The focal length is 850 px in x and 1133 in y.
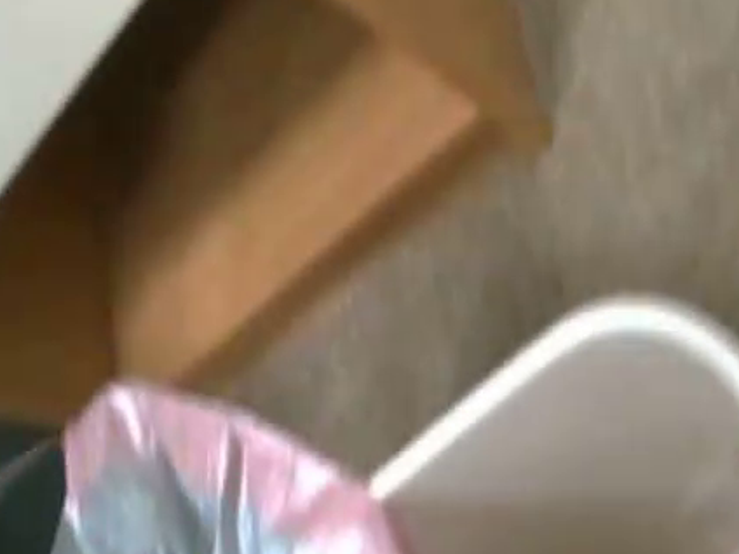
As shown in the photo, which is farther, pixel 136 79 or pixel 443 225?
pixel 136 79

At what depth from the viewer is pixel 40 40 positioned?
0.382 m

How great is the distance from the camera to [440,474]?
27.1cm

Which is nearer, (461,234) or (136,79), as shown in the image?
(461,234)

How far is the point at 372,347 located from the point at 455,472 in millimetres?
349

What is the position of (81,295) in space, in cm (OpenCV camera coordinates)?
(-24.5, 1.2, 70.9)

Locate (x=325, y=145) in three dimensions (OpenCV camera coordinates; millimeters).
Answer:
(-32, -68, 593)

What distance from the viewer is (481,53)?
1.681 ft

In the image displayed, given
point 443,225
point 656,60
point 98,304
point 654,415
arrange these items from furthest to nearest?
point 98,304 → point 443,225 → point 656,60 → point 654,415

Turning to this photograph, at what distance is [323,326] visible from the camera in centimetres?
65.5

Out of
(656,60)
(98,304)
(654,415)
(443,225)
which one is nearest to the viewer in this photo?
(654,415)

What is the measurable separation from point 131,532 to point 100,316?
45.8cm

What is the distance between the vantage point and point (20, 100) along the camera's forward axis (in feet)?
1.323

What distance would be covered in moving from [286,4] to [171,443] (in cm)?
40.3

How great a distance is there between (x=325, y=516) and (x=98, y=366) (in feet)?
1.618

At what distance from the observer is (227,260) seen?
64.1 cm

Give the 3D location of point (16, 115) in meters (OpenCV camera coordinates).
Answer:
(-0.172, -0.059, 0.410)

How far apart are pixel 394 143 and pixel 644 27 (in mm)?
160

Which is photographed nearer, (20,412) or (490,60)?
(490,60)

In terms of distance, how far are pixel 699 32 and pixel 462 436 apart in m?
0.327

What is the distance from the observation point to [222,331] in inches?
24.95

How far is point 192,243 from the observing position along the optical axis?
0.671 metres

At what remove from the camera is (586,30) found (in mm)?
552
